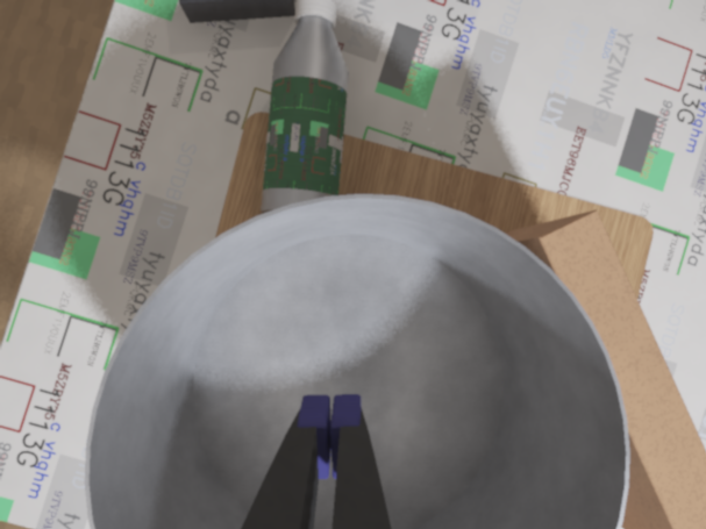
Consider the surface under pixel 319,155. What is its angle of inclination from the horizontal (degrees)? 26
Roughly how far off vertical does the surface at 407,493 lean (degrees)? 90
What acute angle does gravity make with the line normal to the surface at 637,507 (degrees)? 90
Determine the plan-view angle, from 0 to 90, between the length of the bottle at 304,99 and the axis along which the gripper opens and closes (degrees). 84
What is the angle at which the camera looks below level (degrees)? 87
